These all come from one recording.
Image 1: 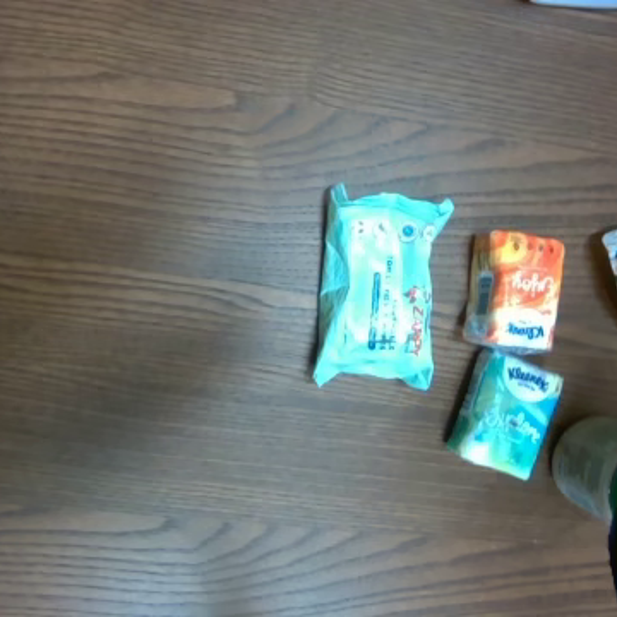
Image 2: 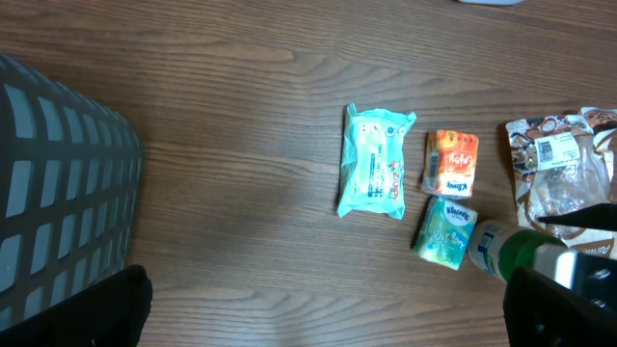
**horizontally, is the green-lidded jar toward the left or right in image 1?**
Right

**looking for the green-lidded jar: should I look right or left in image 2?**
Right

